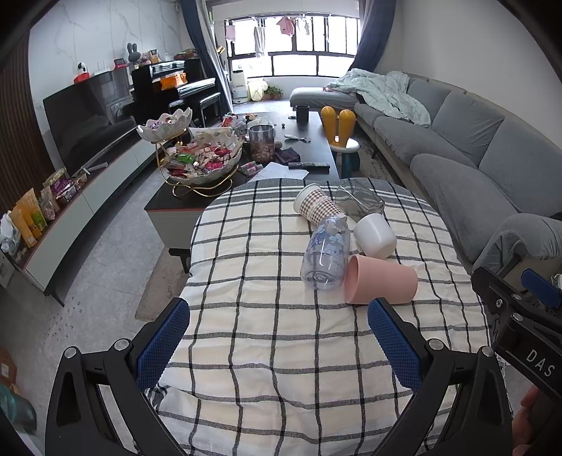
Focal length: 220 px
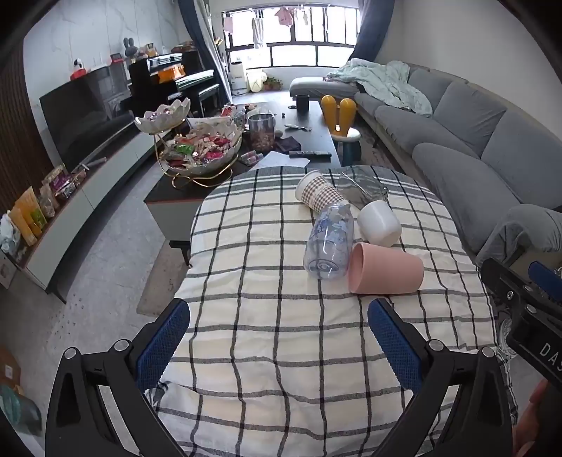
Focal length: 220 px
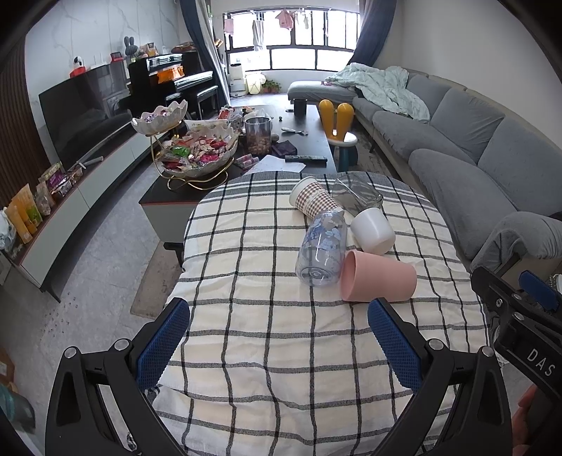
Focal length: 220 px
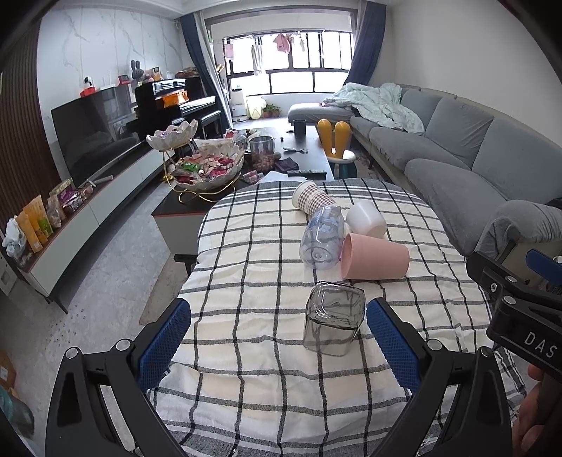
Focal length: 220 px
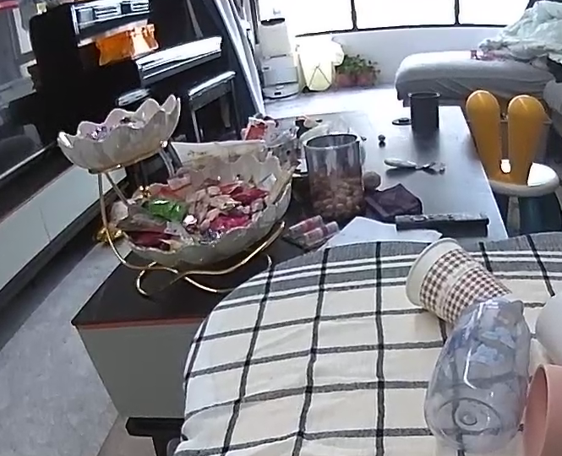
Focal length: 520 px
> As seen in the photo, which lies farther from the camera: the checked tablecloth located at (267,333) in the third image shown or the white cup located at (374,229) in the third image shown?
The white cup
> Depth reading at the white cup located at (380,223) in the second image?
Roughly 13.1in
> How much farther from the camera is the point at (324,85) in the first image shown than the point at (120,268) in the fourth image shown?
104.1in
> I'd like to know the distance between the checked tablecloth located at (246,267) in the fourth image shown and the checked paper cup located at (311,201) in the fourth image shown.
Roughly 7.6in
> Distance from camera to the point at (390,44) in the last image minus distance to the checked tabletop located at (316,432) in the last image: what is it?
Roughly 170.0in
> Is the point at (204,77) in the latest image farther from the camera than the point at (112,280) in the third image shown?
Yes
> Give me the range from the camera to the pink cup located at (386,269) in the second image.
Roughly 10.4in
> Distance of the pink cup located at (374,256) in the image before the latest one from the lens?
Roughly 12.0in
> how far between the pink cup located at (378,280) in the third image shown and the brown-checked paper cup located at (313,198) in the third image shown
Roughly 7.6in
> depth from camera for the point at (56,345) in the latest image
Roughly 61.2in
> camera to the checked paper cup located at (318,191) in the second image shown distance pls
Roughly 15.2in
